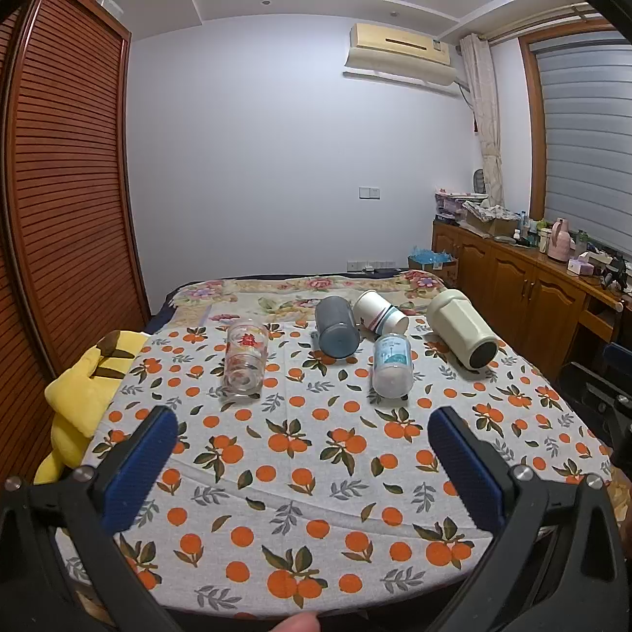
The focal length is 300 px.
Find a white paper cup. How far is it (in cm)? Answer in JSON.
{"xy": [373, 312], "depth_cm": 50.7}
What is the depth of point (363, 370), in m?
0.440
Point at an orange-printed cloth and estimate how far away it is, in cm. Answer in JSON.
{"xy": [311, 494], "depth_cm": 25.9}
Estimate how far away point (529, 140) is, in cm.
137.2
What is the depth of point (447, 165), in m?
2.093
